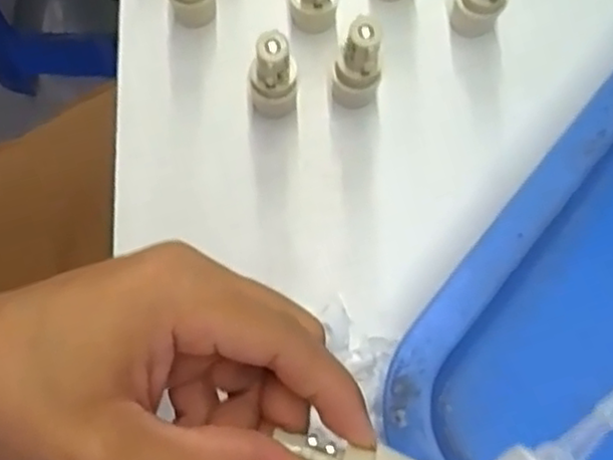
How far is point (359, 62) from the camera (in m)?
0.30
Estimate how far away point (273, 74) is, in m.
0.30
